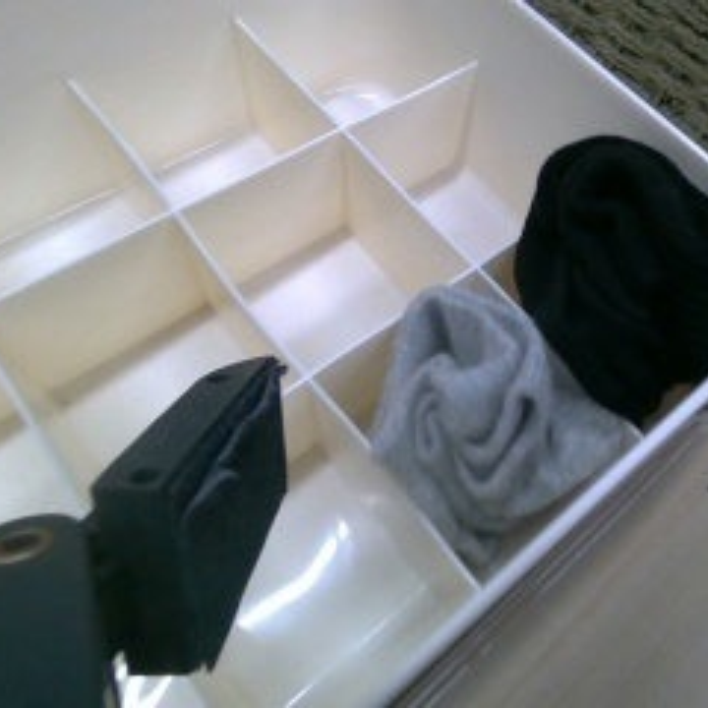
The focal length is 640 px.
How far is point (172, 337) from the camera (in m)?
0.209
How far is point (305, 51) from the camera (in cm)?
24.4
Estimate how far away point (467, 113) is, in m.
0.236
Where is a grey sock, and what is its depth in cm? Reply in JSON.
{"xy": [491, 432], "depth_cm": 13.8}
